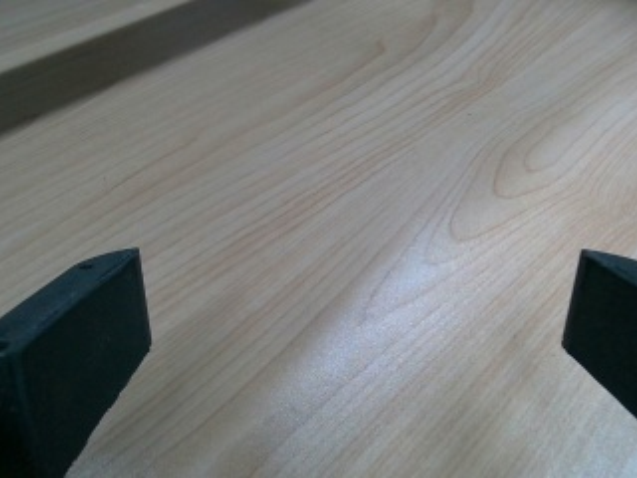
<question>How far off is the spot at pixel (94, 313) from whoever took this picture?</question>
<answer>7.5 cm</answer>
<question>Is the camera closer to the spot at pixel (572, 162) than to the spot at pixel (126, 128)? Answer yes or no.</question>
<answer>yes</answer>
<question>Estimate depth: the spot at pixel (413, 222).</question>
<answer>23.0 cm</answer>
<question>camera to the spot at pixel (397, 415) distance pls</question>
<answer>16.7 cm</answer>
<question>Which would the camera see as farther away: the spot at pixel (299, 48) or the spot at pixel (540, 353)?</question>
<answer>the spot at pixel (299, 48)</answer>
